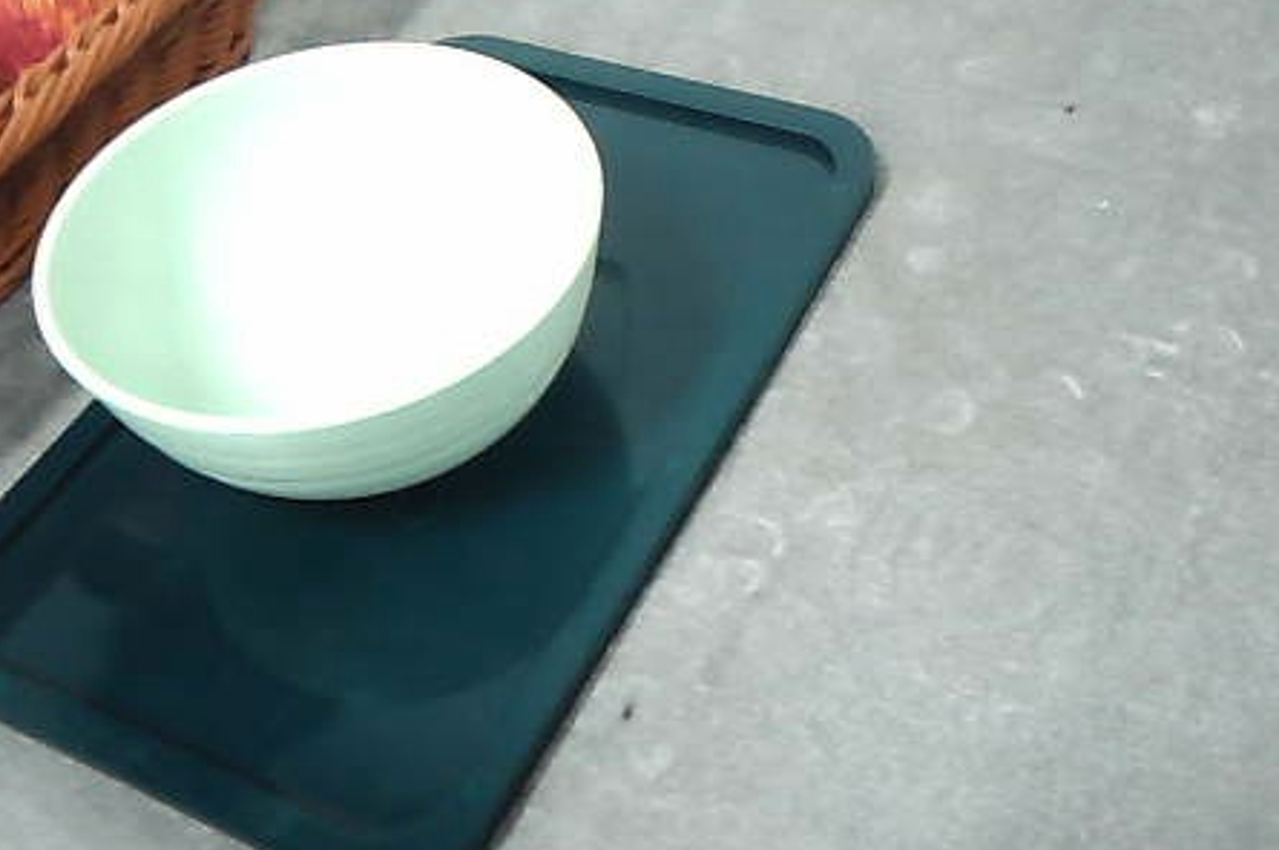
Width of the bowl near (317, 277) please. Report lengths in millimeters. That'd be about 130mm.
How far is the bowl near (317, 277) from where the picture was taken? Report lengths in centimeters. It's about 35.5cm away.
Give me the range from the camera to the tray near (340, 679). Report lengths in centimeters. Approximately 30.3cm.
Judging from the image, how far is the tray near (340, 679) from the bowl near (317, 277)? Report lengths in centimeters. I'd say 11.9cm.
